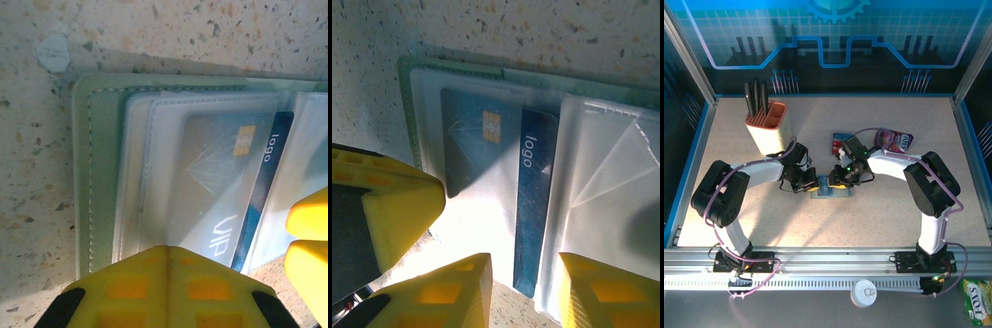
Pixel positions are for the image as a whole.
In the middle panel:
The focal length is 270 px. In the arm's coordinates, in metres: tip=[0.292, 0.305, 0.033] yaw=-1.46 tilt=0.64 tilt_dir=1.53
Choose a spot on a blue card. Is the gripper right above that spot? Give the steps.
Blue card: pixel (533, 205)
Going straight down, the gripper lands at: (552, 238)
Error right in the picture ≈ -0.009 m
Error up in the picture ≈ 0.013 m
Picture right, in the arm's axes = (cos(yaw), sin(yaw)) = (cos(-1.46), sin(-1.46)) = (0.111, -0.994)
Picture up, in the arm's axes = (-sin(yaw), cos(yaw)) = (0.994, 0.111)
Move = error right × picture right + error up × picture up = -0.009 × (0.111, -0.994) + 0.013 × (0.994, 0.111) = (0.012, 0.010) m
Goal = tip + move = (0.292, 0.305) + (0.012, 0.010) = (0.304, 0.315) m
Distance to move = √(0.012² + 0.010²) = 0.016 m
Lined up (within 0.02 m)? 0.016 < 0.02, so yes
